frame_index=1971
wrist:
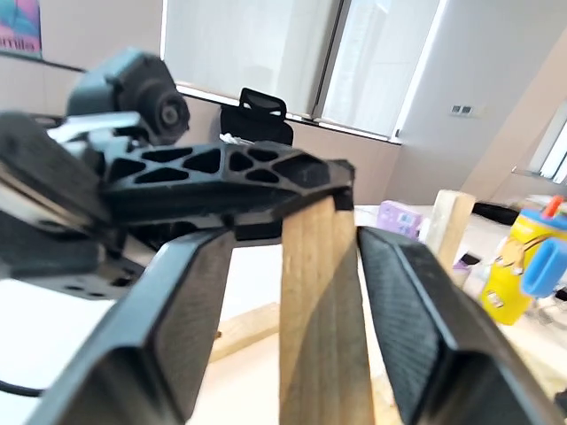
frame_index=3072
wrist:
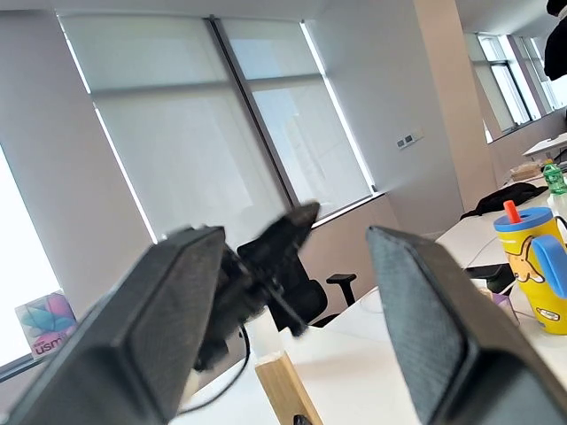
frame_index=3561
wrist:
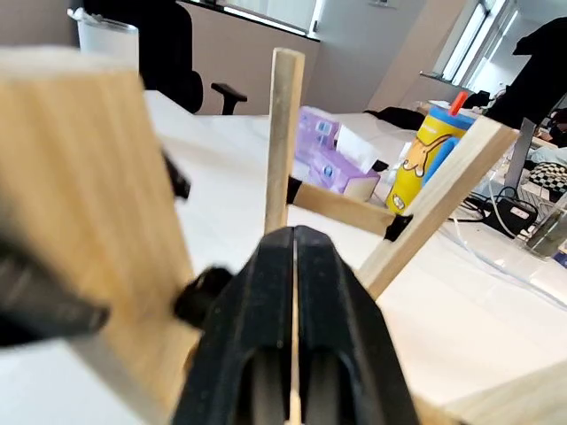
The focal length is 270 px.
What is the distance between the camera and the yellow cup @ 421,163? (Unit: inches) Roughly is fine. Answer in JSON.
{"estimate_in": 19}
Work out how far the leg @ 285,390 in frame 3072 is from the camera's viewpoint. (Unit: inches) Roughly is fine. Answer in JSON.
{"estimate_in": 12}
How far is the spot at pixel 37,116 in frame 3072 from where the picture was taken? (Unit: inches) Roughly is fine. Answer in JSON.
{"estimate_in": 54}
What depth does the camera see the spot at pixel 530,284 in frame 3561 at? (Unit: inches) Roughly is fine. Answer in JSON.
{"estimate_in": 19}
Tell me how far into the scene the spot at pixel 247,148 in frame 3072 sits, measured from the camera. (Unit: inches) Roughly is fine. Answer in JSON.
{"estimate_in": 83}
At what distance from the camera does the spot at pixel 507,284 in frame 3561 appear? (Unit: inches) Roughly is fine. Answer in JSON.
{"estimate_in": 18}
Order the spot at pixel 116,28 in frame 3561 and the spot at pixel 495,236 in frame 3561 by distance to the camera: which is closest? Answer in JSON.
{"estimate": "spot at pixel 116,28 in frame 3561"}
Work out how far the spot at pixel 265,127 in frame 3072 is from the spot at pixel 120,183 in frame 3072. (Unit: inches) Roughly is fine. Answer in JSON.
{"estimate_in": 46}
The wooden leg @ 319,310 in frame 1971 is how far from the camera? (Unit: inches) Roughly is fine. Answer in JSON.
{"estimate_in": 4}
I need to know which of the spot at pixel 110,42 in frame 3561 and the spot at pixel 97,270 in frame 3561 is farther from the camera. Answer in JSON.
{"estimate": "spot at pixel 110,42 in frame 3561"}
